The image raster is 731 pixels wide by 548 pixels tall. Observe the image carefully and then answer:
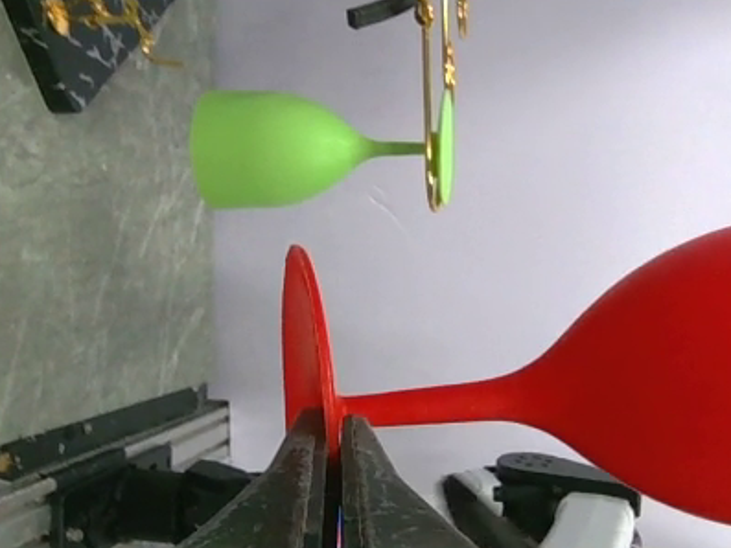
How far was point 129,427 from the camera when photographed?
664 millimetres

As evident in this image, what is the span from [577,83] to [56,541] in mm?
714

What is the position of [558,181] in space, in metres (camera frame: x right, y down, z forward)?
(0.222, -0.106, 0.846)

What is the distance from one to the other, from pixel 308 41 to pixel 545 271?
1.318 feet

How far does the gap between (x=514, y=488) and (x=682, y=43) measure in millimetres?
548

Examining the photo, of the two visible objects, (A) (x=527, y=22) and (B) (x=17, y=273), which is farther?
(A) (x=527, y=22)

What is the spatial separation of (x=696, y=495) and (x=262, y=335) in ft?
2.522

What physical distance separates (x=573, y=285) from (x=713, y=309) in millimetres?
708

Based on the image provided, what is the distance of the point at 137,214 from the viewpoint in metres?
0.674

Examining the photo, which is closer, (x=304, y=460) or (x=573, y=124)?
(x=304, y=460)

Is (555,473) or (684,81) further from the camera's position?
(684,81)

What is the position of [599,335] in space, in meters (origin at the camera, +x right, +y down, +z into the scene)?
(0.052, 0.014, 0.161)

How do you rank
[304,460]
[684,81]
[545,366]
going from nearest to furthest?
[304,460] < [545,366] < [684,81]

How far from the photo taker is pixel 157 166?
2.365 feet

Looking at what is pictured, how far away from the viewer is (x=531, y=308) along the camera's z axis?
0.846 metres

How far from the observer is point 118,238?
2.091 feet

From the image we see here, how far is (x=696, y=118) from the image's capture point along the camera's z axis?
0.821m

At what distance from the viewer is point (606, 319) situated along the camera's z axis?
163mm

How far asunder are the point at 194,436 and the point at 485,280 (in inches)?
15.04

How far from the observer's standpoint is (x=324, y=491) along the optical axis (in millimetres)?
95

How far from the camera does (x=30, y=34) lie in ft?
1.628

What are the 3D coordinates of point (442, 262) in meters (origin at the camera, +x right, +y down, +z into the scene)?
(0.091, -0.013, 0.864)

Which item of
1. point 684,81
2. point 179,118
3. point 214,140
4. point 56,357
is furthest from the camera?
point 684,81
